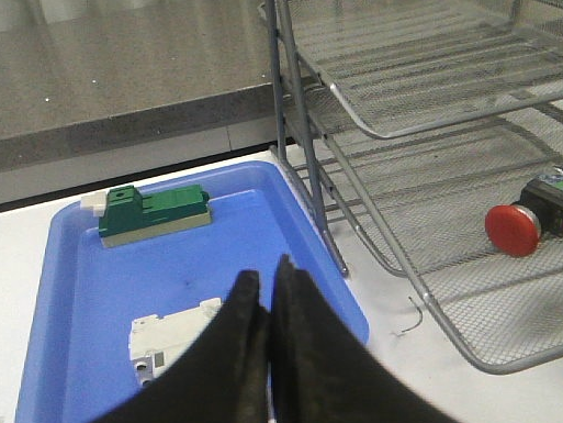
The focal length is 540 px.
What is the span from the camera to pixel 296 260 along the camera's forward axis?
52.1 centimetres

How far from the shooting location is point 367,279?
0.495 meters

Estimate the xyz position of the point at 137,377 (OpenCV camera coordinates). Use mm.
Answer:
(-107, 123, 409)

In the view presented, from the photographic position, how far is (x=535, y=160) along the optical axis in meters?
0.610

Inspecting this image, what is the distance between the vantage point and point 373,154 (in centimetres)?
67.1

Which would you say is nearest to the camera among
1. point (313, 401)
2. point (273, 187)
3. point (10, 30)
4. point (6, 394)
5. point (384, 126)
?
point (313, 401)

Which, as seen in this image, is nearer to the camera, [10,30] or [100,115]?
[100,115]

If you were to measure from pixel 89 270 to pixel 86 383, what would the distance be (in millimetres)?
148

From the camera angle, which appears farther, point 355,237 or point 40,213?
point 40,213

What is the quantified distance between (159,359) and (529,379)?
26.3cm

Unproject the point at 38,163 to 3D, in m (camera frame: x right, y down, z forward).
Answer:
(-0.299, -0.060, 0.662)

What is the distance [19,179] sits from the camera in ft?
2.189

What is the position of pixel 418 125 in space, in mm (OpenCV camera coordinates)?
(100, -63, 394)

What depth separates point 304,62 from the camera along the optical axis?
1.499ft

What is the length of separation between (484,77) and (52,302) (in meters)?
0.427

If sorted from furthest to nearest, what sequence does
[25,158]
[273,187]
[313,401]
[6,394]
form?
[25,158]
[273,187]
[6,394]
[313,401]

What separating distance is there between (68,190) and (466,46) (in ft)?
1.656

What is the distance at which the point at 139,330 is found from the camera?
423 millimetres

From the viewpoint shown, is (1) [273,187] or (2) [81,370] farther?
(1) [273,187]

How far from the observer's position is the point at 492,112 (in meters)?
0.404

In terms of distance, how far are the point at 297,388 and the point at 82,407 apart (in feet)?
1.264

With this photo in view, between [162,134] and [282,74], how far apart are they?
190 mm

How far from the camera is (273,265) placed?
522mm
